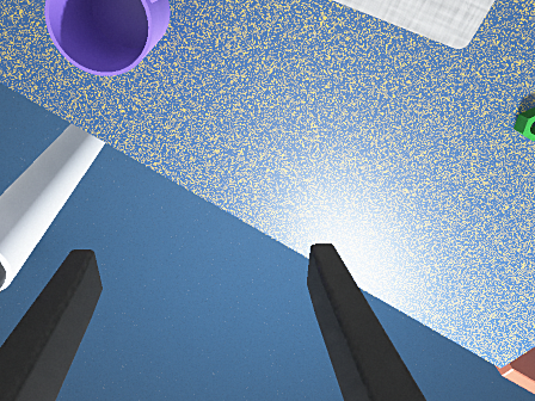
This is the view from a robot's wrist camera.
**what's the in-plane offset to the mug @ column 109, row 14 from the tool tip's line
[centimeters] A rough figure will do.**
11 cm left, then 6 cm up.

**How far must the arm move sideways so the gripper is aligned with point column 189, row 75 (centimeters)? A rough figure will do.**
3 cm left.

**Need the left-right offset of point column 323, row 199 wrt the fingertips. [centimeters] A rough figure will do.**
14 cm right.

